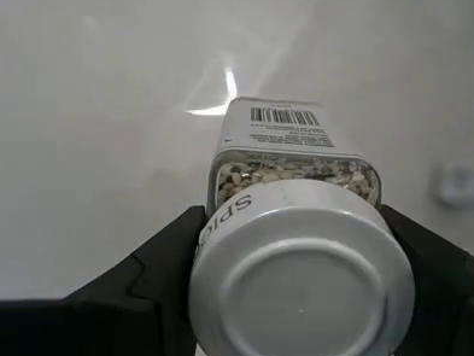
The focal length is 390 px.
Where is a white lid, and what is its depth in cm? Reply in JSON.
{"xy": [302, 278], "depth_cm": 7.3}
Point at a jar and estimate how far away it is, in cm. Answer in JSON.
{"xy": [282, 144], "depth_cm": 10.2}
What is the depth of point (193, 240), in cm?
9.1
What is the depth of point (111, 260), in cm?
30.8
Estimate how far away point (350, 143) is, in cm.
10.7
